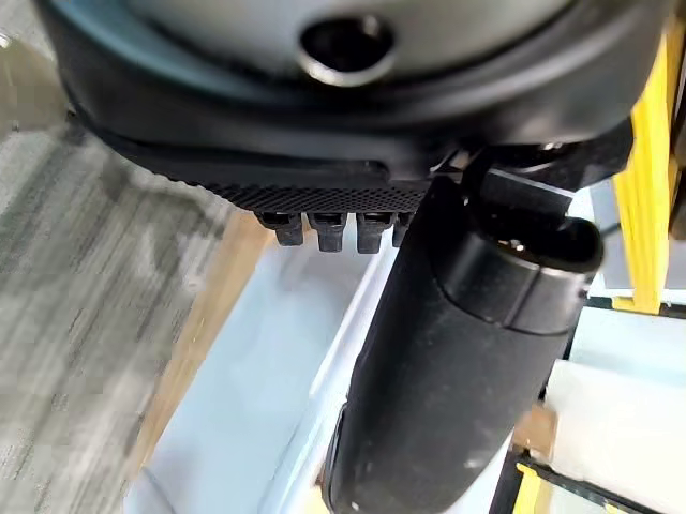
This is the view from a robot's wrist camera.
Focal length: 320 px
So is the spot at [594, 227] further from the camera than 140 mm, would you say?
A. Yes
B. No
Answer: B. No
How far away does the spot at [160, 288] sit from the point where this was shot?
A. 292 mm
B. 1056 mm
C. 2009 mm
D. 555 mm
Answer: D. 555 mm
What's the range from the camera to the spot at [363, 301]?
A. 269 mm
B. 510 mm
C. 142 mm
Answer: A. 269 mm
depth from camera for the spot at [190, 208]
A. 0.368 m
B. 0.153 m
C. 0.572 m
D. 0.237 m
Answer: C. 0.572 m
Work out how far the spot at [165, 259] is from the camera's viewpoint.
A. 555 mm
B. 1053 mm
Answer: A. 555 mm
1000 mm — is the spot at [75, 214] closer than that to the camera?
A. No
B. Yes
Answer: B. Yes
